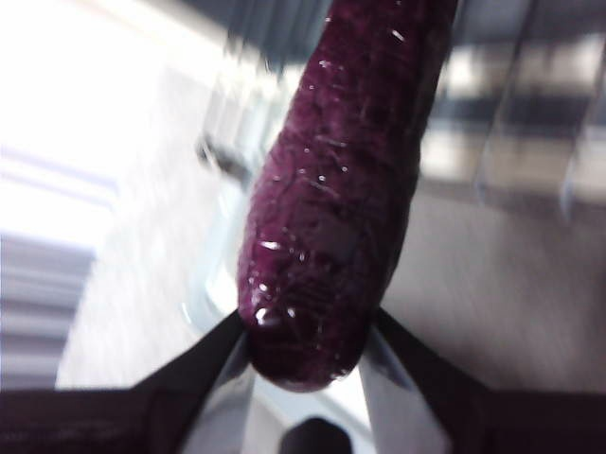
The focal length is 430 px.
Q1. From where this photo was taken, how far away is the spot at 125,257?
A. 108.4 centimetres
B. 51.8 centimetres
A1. B. 51.8 centimetres

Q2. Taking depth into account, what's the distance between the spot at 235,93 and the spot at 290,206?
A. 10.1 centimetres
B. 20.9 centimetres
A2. B. 20.9 centimetres

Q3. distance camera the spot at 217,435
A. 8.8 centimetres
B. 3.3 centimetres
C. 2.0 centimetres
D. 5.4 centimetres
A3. A. 8.8 centimetres

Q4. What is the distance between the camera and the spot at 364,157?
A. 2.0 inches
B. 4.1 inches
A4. B. 4.1 inches

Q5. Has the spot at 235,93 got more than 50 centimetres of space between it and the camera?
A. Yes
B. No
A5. B. No

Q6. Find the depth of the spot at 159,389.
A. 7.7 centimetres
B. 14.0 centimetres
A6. A. 7.7 centimetres

